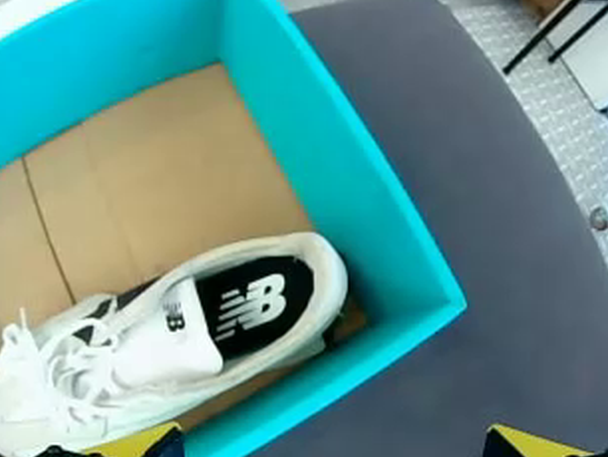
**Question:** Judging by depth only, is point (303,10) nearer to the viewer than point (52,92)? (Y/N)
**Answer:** N.

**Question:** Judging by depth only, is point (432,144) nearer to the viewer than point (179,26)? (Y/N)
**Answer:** N.

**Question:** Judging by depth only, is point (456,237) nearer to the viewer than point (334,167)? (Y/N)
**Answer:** N.

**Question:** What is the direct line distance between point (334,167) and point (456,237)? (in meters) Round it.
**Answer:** About 0.17 m.

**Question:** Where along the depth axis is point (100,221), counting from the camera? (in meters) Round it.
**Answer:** About 0.32 m.

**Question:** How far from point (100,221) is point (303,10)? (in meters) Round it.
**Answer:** About 0.32 m.

